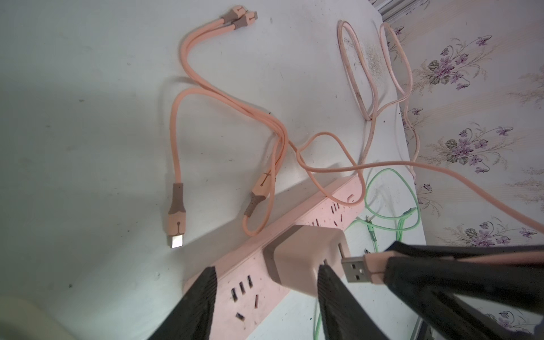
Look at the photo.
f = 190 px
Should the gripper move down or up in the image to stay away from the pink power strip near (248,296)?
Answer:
up
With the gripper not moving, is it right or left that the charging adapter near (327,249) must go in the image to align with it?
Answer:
left
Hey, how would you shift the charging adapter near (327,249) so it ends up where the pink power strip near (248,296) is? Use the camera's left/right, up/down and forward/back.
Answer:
left: 4.9 cm, then down: 3.4 cm, then forward: 1.2 cm
